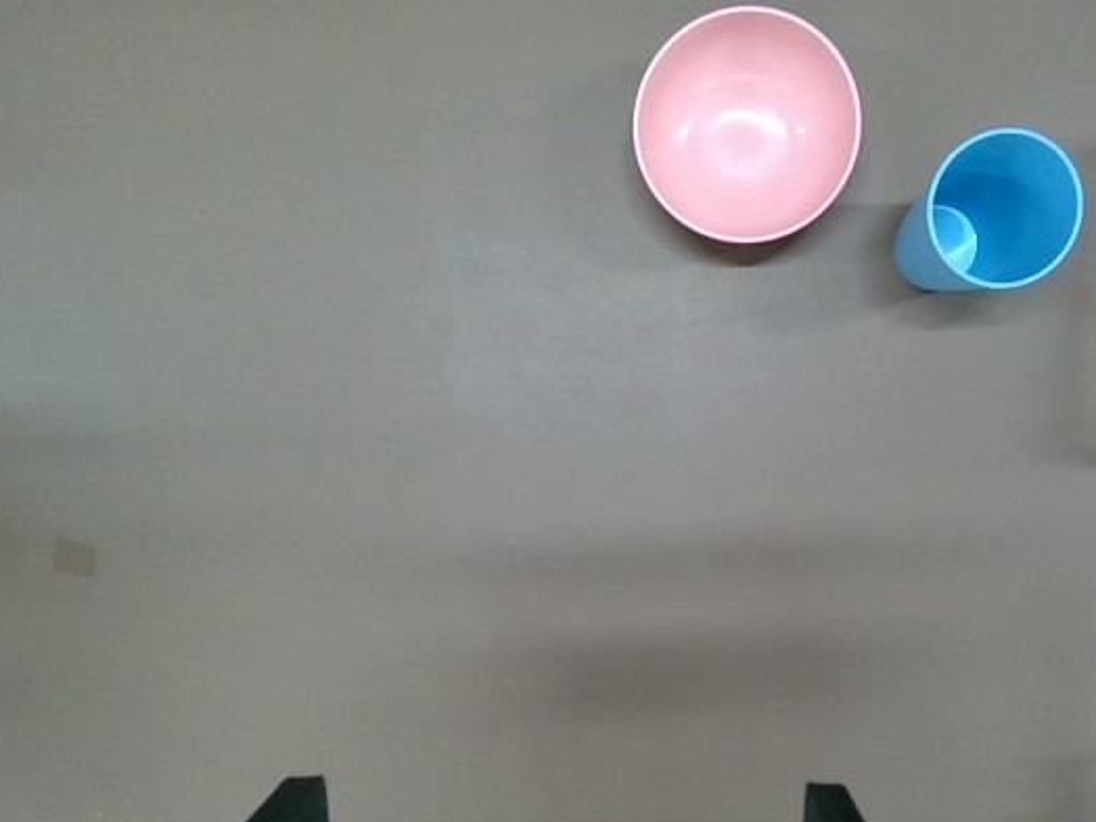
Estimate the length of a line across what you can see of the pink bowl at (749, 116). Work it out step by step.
True size ~ 13.6 cm
Opposite edges: (634, 124), (860, 124)
Apparent size = 860 - 634 = 226 px
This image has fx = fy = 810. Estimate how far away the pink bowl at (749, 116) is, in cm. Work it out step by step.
Depth = focal length * true size / apparent size = 810 * 13.6 / 226 = 48.7 cm
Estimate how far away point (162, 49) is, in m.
0.53
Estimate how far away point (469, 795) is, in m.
0.58
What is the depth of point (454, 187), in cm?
53.7
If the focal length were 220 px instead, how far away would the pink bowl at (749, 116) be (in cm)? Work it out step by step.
Depth = focal length * true size / apparent size = 220 * 13.6 / 226 = 13.2 cm
